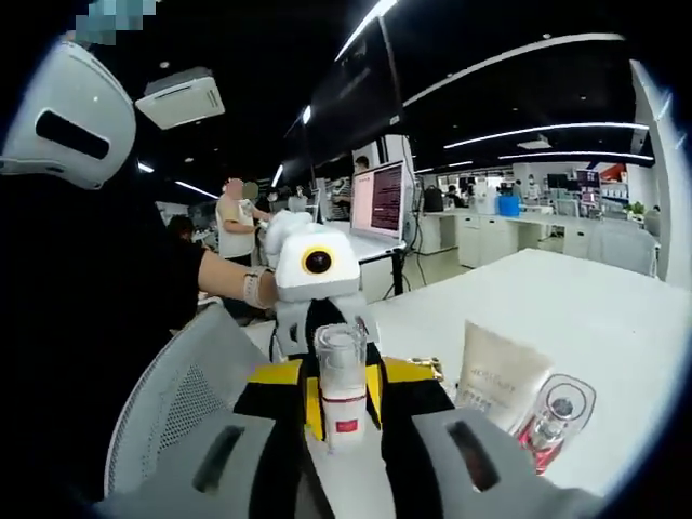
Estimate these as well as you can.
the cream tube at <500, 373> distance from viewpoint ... 9.0 cm
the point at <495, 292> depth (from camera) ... 51.7 cm
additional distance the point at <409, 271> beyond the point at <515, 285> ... 243.3 cm
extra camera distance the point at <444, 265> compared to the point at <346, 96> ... 245.6 cm
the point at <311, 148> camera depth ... 99.4 cm
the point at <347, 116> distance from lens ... 59.0 cm
